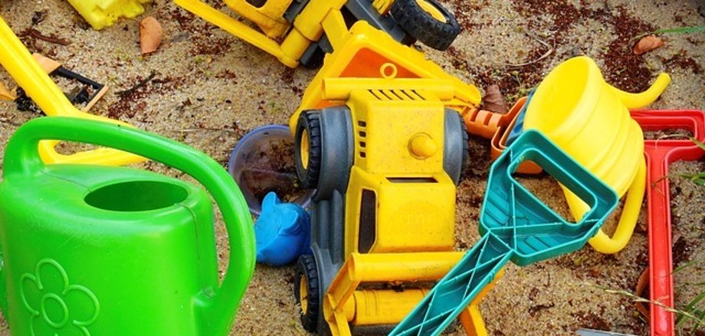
**How far is the yellow toy watering can seen at (596,136) from where the picture was taken?**
roughly 4.0 ft

**Who is nearer to the camera, the point at (91,261) or the watering can handle seen at (624,218)?**
the point at (91,261)

**What depth does the camera see the truck wheel seen at (307,291) at?**
roughly 3.8 ft

